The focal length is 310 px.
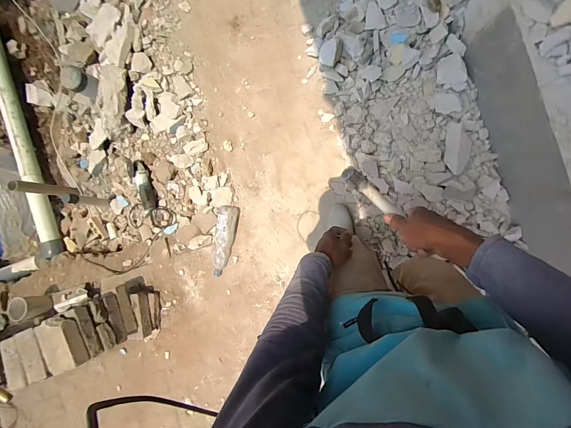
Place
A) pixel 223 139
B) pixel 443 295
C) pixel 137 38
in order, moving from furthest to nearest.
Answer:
pixel 137 38
pixel 223 139
pixel 443 295

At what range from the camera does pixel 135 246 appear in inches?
73.98

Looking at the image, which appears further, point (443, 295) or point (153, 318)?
point (153, 318)

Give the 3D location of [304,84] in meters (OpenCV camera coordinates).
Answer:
(0.092, -0.634, 1.494)

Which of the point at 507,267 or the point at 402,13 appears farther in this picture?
the point at 402,13

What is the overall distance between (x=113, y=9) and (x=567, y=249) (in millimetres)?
2583

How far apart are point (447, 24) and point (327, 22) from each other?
0.532m

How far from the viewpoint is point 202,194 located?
1.584 meters

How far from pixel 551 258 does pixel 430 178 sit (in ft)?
1.561

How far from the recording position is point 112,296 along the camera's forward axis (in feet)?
4.798

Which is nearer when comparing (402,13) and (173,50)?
(402,13)

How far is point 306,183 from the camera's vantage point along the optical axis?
4.897 ft

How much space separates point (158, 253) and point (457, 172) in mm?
1498

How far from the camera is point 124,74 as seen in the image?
1664 mm

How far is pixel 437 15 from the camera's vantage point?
45.80 inches

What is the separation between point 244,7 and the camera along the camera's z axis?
160.5 cm

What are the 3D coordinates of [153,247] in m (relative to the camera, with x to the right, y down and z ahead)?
(-0.740, 0.186, 1.709)

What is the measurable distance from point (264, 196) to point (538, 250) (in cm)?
112.6

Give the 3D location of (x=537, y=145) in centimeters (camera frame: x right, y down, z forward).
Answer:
(78.5, -21.5, 95.3)

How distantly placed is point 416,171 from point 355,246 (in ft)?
2.214

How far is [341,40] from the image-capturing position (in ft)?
4.389

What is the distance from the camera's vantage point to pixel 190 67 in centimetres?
163.1

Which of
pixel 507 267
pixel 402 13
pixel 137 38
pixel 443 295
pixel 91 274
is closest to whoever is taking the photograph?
pixel 507 267
